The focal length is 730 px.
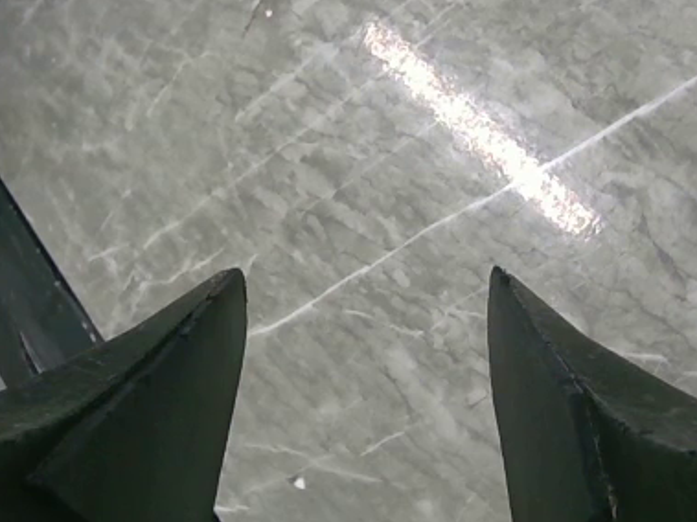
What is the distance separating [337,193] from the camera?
0.35 meters

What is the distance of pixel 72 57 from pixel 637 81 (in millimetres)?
374

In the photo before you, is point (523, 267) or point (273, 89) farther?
point (273, 89)

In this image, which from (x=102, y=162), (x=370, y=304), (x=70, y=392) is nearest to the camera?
(x=70, y=392)

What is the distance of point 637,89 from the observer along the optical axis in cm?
25.3

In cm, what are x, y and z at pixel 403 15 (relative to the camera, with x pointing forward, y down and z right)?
(31.1, -10.8, 2.4)

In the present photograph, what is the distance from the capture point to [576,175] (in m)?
0.27

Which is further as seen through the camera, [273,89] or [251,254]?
[251,254]

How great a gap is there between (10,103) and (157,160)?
7.11 inches

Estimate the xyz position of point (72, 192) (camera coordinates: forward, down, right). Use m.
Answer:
(0.500, -0.047, -0.187)

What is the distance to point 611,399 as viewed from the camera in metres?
0.08

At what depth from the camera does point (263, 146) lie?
377 millimetres

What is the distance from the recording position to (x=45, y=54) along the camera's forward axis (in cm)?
50.1

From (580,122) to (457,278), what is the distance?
3.38 inches

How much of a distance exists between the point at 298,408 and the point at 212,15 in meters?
0.22

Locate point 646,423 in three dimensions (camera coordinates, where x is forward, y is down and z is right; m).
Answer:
(0.073, 0.017, 0.030)

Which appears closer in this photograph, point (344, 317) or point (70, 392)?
point (70, 392)

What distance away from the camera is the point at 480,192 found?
0.984 feet

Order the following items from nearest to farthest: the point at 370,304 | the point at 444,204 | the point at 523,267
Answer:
the point at 523,267 → the point at 444,204 → the point at 370,304

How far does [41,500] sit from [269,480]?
35.6 centimetres

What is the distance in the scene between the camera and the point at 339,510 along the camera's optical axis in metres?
0.38

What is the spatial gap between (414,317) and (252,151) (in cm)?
12.7

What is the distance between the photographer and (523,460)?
0.11 m
